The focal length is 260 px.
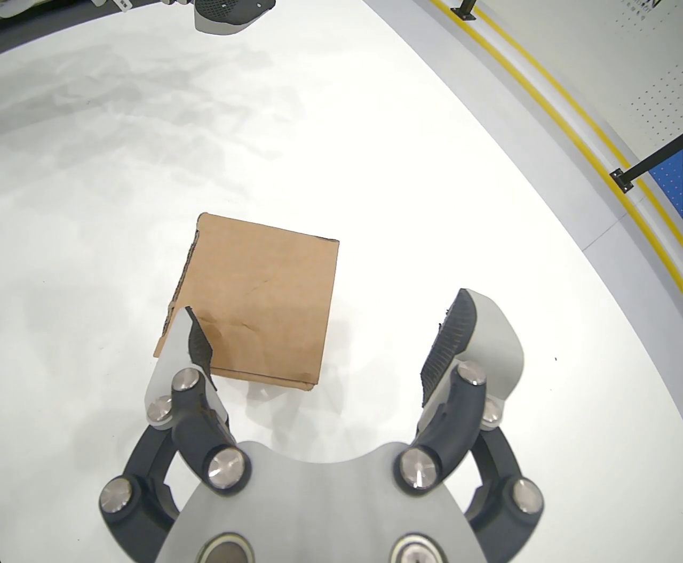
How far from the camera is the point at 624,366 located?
10.19 inches

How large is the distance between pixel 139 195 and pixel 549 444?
1.409ft

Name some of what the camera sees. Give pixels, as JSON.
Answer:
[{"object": "brown carton", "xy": [255, 298]}]

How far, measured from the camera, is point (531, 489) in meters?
0.064

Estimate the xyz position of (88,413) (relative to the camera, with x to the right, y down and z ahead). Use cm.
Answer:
(-17.9, 9.8, 17.2)

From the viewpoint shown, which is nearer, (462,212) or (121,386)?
(121,386)

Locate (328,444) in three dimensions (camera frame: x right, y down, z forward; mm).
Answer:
(-8, 129, 195)

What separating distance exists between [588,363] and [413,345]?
19.3 centimetres

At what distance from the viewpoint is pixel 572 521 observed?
0.202m

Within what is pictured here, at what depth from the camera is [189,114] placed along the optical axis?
0.256 meters

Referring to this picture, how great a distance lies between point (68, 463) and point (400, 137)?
40.9 cm

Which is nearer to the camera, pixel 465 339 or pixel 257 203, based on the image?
pixel 465 339

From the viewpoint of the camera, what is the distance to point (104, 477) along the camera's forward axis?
0.162 metres

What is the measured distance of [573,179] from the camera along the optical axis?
1.056 meters

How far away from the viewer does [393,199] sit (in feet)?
0.890

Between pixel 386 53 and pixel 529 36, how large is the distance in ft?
4.841

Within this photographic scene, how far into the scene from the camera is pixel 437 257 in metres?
0.261
